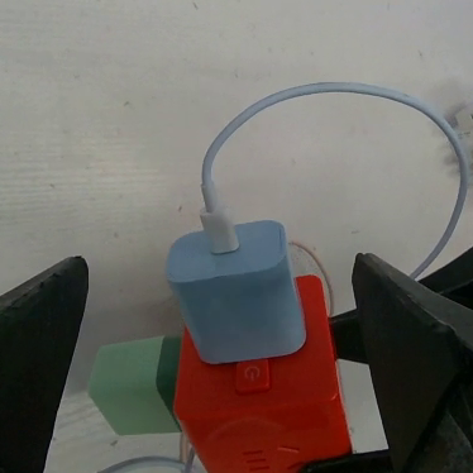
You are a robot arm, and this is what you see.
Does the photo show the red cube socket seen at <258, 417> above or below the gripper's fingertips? Below
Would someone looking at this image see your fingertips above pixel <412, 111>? No
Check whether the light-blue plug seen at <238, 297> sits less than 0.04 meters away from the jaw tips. Yes
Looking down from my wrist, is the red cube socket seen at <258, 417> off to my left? No
